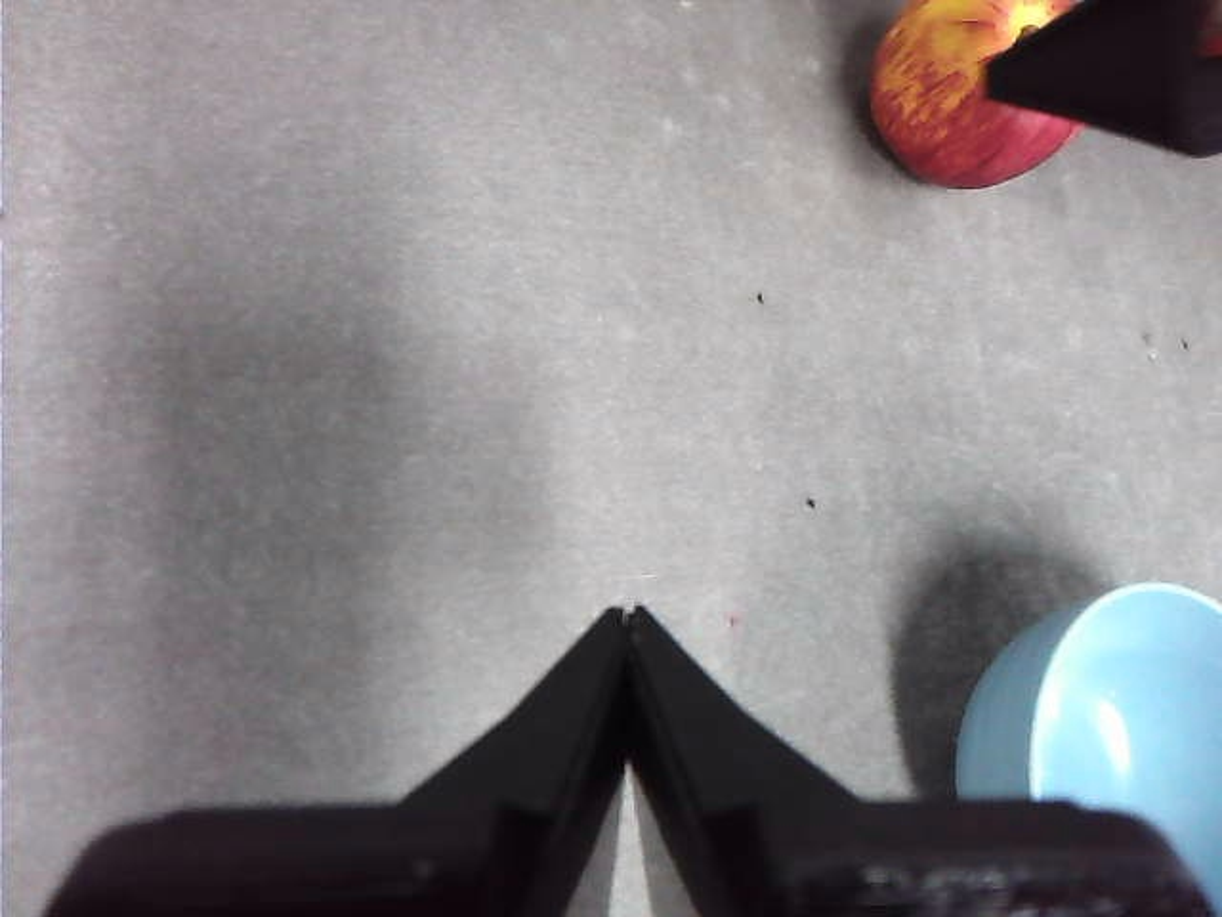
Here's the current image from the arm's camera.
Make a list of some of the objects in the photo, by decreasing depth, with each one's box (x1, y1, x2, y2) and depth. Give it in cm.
- light blue cup: [957, 583, 1222, 915]; 30.4 cm
- red yellow apple: [871, 0, 1081, 187]; 30.3 cm

